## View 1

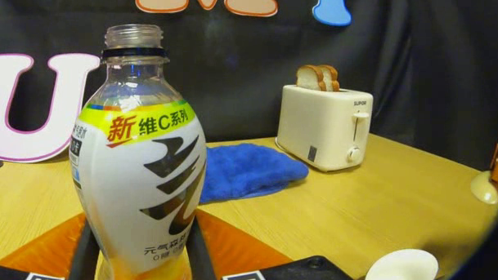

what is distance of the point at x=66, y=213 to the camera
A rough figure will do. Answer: It's roughly 0.26 m from the lens.
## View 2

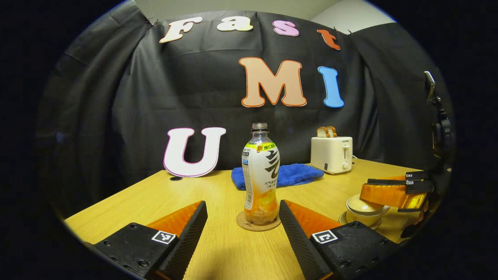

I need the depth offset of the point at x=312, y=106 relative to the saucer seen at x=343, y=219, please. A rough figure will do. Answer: 0.56 m more distance.
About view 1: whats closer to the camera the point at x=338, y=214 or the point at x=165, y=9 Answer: The point at x=338, y=214, it seems.
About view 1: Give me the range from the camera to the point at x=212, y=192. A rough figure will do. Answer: Approximately 0.36 m.
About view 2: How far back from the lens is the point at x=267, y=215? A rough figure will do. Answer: About 0.21 m.
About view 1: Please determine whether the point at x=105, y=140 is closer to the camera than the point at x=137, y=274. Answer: yes
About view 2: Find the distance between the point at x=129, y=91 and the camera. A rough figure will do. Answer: Roughly 0.53 m.
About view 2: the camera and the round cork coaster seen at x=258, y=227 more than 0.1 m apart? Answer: yes
